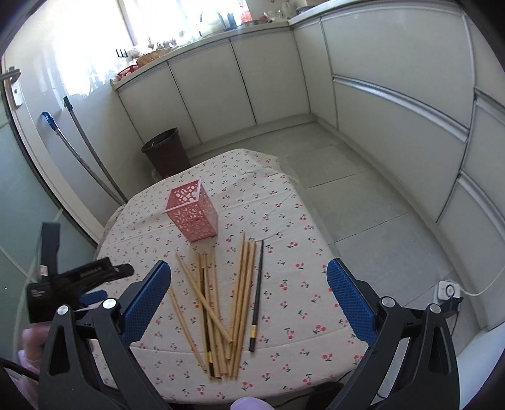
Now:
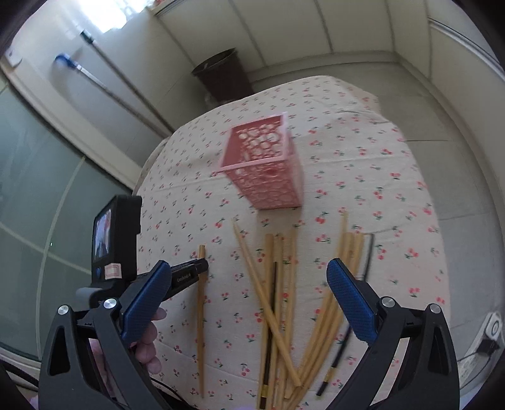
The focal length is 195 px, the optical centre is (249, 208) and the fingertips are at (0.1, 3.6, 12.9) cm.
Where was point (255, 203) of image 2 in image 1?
[188, 237]
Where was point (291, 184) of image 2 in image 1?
[205, 218]
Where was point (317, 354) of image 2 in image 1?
[239, 317]
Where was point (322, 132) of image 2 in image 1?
[230, 189]
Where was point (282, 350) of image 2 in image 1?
[215, 320]
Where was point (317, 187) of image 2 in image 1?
[227, 222]
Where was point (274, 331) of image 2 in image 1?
[208, 310]
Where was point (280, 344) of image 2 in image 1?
[213, 317]
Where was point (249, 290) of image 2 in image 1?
[188, 289]
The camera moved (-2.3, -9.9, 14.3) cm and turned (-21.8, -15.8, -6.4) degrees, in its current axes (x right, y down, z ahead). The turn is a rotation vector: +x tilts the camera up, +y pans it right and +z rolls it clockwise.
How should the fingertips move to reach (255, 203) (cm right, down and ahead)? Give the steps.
Same point in image 1: (188, 237)
Lens distortion: small
Without the rotation = (188, 237) rotated by (21.8, 15.8, 6.4) degrees = (245, 158)
Parallax in y = 158 − 203 = -45 px
Pixels from centre = 158 − 208 = -50 px
Depth = (focal length × move down − pixels from centre × move ahead) / parallax = (195 × (-9.9) − (-50) × 14.3) / (-45) = (-1930.5 − (-715)) / (-45) = -1215.5 / (-45) = 27.0 cm
Right of the camera = (x − centre x) × depth / focal length = (255 − 249) × 27.0 / 195 = 0.8 cm
Down from the camera = (y − centre y) × depth / focal length = (203 − 208) × 27.0 / 195 = -0.7 cm
Offset = (right, down, depth) − fingertips = (0.8, -0.7, 27.0) − (0.1, 3.6, 12.9) = (0.7, -4.3, 14.1) cm
Between the fingers? no
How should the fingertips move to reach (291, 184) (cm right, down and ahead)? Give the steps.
Same point in image 1: (205, 218)
Lens distortion: small
Without the rotation = (205, 218) rotated by (21.8, 15.8, 6.4) degrees = (263, 140)
Parallax in y = 140 − 184 = -44 px
Pixels from centre = 140 − 208 = -68 px
Depth = (focal length × move down − pixels from centre × move ahead) / parallax = (195 × (-9.9) − (-68) × 14.3) / (-44) = (-1930.5 − (-972.4)) / (-44) = -958.1 / (-44) = 21.8 cm
Right of the camera = (x − centre x) × depth / focal length = (291 − 249) × 21.8 / 195 = 4.7 cm
Down from the camera = (y − centre y) × depth / focal length = (184 − 208) × 21.8 / 195 = -2.7 cm
Offset = (right, down, depth) − fingertips = (4.7, -2.7, 21.8) − (0.1, 3.6, 12.9) = (4.6, -6.3, 8.9) cm
Between the fingers? no
